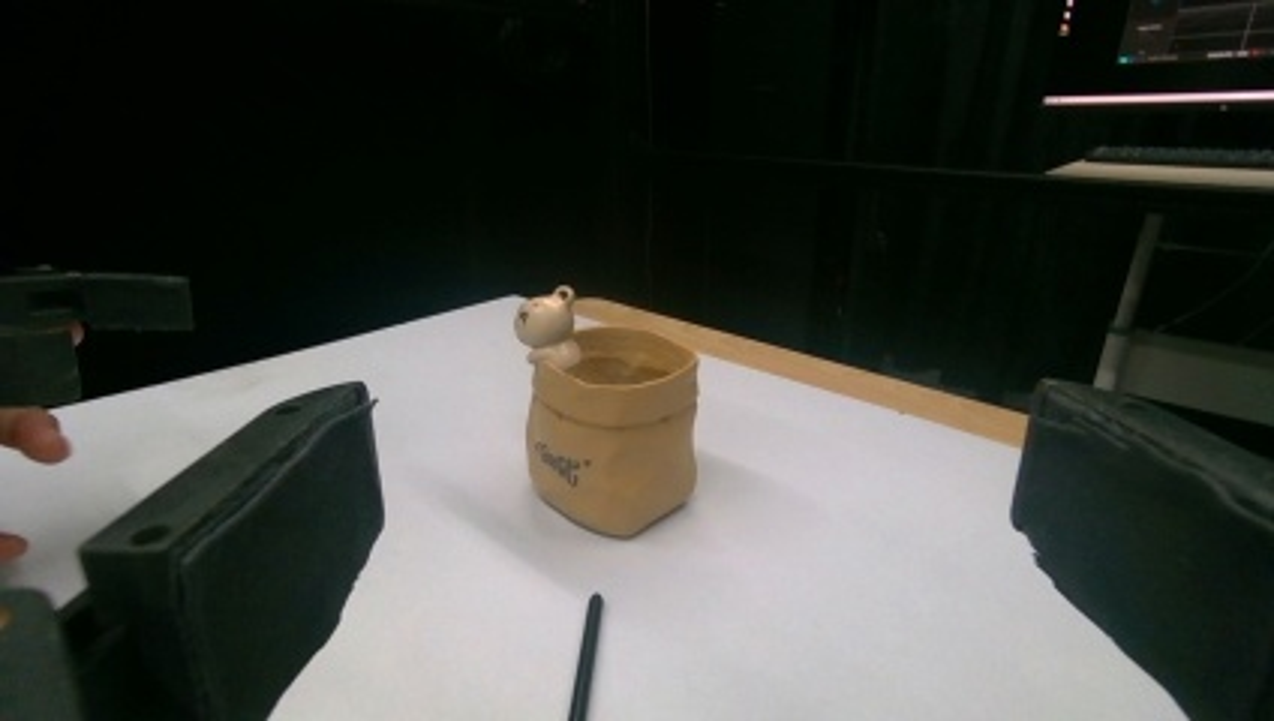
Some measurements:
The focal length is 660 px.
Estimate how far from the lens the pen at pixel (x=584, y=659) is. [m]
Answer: 0.229 m
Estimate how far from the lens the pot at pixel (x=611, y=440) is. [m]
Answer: 0.278 m
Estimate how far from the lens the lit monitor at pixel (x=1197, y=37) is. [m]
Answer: 1.268 m
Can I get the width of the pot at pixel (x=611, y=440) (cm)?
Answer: 7.7 cm
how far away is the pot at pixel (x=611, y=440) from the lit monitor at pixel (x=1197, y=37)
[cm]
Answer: 162.5 cm
